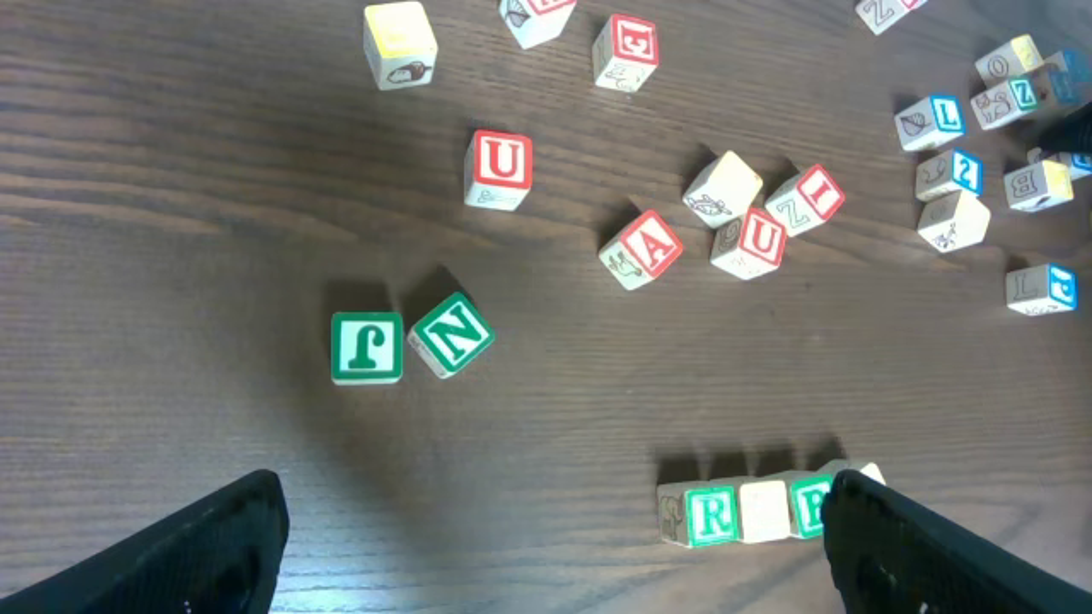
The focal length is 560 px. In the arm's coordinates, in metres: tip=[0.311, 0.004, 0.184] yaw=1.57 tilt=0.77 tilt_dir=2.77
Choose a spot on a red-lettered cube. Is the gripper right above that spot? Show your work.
Red-lettered cube: at (499, 167)
Going straight down, the gripper lands at: (418, 466)
Error right in the picture ~ 0.028 m
Error up in the picture ~ 0.149 m
Picture right, in the arm's axes = (cos(yaw), sin(yaw)) = (cos(1.57), sin(1.57)) = (0.001, 1.000)
Picture up, in the arm's axes = (-sin(yaw), cos(yaw)) = (-1.000, 0.001)
Move = error right * picture right + error up * picture up = 0.028 * (0.001, 1.000) + 0.149 * (-1.000, 0.001) = (-0.149, 0.028) m
Target = tip + move = (0.311, 0.004) + (-0.149, 0.028) = (0.162, 0.032) m
Length of the move = sqrt((-0.149)**2 + 0.028**2) = 0.152 m
Lined up (within 0.02 m)? 0.152 >= 0.02, so no
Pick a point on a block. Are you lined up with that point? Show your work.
Block: at (453, 335)
Going straight down, the gripper lands at: (418, 466)
Error right in the picture ~ 0.009 m
Error up in the picture ~ 0.060 m
Picture right, in the arm's axes = (cos(yaw), sin(yaw)) = (cos(1.57), sin(1.57)) = (0.001, 1.000)
Picture up, in the arm's axes = (-sin(yaw), cos(yaw)) = (-1.000, 0.001)
Move = error right * picture right + error up * picture up = 0.009 * (0.001, 1.000) + 0.060 * (-1.000, 0.001) = (-0.060, 0.009) m
Target = tip + move = (0.311, 0.004) + (-0.060, 0.009) = (0.251, 0.013) m
Length of the move = sqrt((-0.060)**2 + 0.009**2) = 0.061 m
Lined up (within 0.02 m)? 0.061 >= 0.02, so no
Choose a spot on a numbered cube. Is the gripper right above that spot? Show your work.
Numbered cube: at (627, 43)
Going straight down, the gripper lands at: (418, 466)
Error right in the picture ~ 0.102 m
Error up in the picture ~ 0.243 m
Picture right, in the arm's axes = (cos(yaw), sin(yaw)) = (cos(1.57), sin(1.57)) = (0.001, 1.000)
Picture up, in the arm's axes = (-sin(yaw), cos(yaw)) = (-1.000, 0.001)
Move = error right * picture right + error up * picture up = 0.102 * (0.001, 1.000) + 0.243 * (-1.000, 0.001) = (-0.243, 0.102) m
Target = tip + move = (0.311, 0.004) + (-0.243, 0.102) = (0.068, 0.106) m
Length of the move = sqrt((-0.243)**2 + 0.102**2) = 0.264 m
Lined up (within 0.02 m)? 0.264 >= 0.02, so no
